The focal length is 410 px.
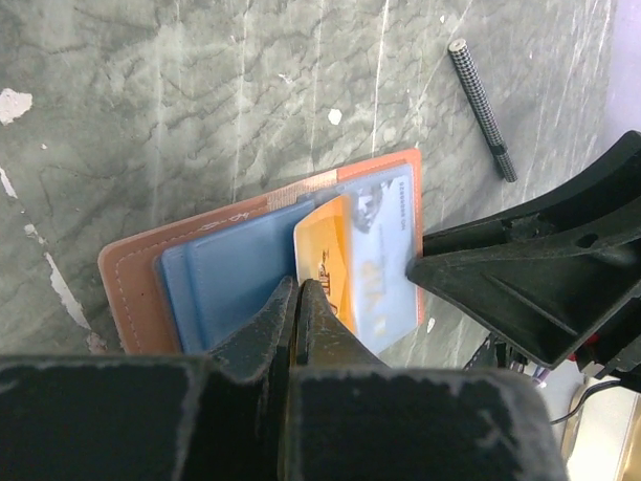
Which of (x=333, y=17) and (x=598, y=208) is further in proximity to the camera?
(x=598, y=208)

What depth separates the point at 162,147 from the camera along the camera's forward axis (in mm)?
123

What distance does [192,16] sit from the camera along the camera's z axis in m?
0.122

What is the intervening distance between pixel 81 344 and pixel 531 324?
0.192 metres

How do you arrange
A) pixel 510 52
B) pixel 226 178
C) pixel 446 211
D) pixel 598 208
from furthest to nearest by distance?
1. pixel 510 52
2. pixel 446 211
3. pixel 598 208
4. pixel 226 178

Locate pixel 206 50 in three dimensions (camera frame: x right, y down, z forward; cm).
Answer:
(-3.5, -5.9, 12.7)

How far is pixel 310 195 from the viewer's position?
0.169m

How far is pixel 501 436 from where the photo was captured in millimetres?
31

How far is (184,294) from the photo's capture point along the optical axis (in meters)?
0.131

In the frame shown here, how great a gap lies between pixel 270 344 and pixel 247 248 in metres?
0.062

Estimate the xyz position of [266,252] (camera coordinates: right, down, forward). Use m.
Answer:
(-0.020, 0.004, 0.151)

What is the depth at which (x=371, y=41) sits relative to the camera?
0.180 meters

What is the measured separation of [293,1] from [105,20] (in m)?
0.068

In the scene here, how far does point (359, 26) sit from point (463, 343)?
0.241 meters

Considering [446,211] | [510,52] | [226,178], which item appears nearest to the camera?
[226,178]

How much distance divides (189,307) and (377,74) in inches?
5.16

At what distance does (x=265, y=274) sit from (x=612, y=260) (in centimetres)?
14.2

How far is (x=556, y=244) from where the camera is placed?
0.176 metres

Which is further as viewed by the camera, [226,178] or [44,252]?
[226,178]

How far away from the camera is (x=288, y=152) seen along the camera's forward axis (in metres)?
0.158

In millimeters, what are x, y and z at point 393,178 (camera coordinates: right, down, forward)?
(35, -30, 197)

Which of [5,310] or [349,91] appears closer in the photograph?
[5,310]

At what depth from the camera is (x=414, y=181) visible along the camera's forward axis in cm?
21.4
